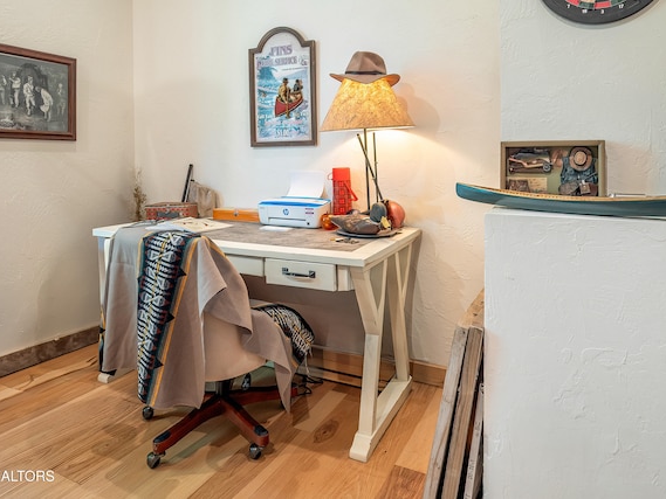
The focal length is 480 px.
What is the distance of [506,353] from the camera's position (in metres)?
1.12

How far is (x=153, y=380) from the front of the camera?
1.54 meters

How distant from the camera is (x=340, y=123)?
6.59ft

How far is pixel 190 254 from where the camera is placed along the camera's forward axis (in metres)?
1.49

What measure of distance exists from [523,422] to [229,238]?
136 cm

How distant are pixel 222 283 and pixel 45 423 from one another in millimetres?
1144

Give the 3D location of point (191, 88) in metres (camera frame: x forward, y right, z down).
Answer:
(2.73, -0.81, -0.92)

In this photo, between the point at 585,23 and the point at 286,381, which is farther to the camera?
the point at 286,381

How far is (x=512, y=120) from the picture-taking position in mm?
1415

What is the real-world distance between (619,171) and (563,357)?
59cm

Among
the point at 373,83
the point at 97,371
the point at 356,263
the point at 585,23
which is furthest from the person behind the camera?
the point at 97,371

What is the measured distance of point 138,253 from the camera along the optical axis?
1.57 m

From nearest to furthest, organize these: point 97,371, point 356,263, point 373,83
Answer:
point 356,263 < point 373,83 < point 97,371

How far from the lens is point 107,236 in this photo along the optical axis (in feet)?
7.47

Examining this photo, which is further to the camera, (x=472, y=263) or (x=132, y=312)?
(x=472, y=263)

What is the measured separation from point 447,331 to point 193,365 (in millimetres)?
1223

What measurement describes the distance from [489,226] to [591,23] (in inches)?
27.1

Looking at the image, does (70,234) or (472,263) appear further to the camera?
(70,234)

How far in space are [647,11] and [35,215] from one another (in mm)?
2678

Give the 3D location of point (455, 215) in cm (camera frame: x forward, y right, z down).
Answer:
(218, 55, -15)

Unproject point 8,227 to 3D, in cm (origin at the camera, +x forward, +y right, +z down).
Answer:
(235, -160, -11)

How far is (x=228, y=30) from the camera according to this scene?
2.58 metres

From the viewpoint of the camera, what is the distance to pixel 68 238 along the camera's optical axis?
8.63 ft
